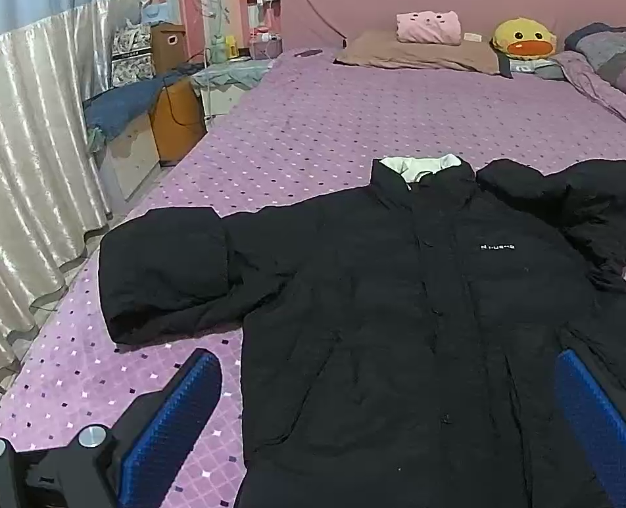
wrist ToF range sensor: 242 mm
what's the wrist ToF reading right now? The wrist ToF sensor reads 242 mm.
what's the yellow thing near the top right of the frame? It's a yellow duck-face plush or cushion with an orange bill.
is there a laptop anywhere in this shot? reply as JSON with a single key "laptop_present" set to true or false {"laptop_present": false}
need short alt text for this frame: Black jacket spread on a purple bed
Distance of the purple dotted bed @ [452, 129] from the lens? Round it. 1.00m
